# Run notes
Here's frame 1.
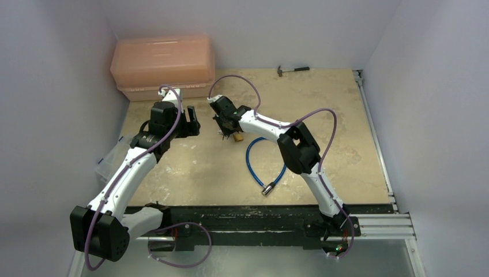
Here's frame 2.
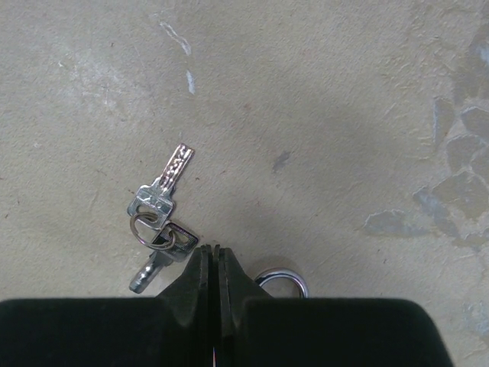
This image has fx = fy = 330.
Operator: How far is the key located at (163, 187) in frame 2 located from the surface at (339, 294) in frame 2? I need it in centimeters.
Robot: Roughly 10.3 cm in a straight line.
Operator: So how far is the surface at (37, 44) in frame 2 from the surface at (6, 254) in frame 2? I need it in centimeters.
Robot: Around 9.6 cm, point to point.
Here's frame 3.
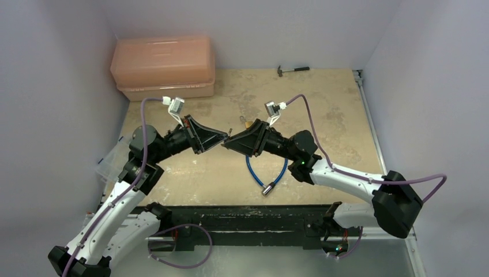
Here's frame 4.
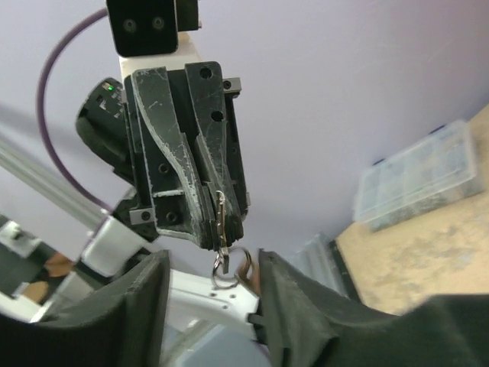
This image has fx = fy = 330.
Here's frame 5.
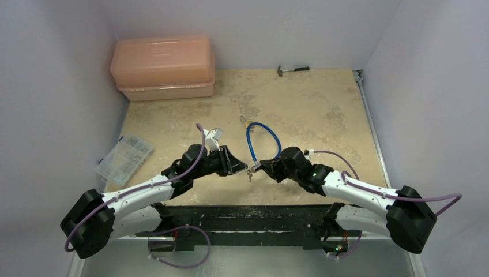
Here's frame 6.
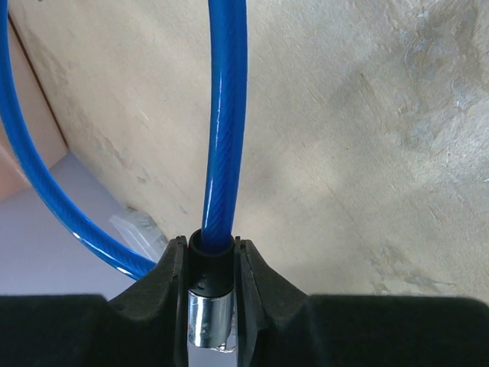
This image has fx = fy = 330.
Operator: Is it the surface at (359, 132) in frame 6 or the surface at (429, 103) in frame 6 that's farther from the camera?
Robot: The surface at (359, 132) in frame 6 is further away.
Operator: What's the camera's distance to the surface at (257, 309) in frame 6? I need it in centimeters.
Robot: Its depth is about 7.7 cm.
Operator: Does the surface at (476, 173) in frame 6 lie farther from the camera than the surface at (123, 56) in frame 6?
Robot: No.
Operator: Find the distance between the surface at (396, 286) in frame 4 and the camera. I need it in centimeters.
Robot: That's 50.0 cm.
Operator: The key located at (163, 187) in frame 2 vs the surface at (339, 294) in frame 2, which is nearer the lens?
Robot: Closer: the key located at (163, 187) in frame 2
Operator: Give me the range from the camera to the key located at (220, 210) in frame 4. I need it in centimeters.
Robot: Estimated at 13.9 cm.
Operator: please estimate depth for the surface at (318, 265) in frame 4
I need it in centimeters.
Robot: Looks like 68.2 cm.
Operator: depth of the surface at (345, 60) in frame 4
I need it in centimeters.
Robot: It's 60.8 cm away.
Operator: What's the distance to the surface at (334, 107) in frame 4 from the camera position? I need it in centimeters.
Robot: Looks like 64.3 cm.
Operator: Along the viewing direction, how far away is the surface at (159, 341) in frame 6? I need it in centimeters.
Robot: That's 6.4 cm.
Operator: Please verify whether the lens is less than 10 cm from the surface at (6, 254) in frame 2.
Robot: No.
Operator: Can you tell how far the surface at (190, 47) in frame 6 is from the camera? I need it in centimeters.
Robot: Close to 20.5 cm.
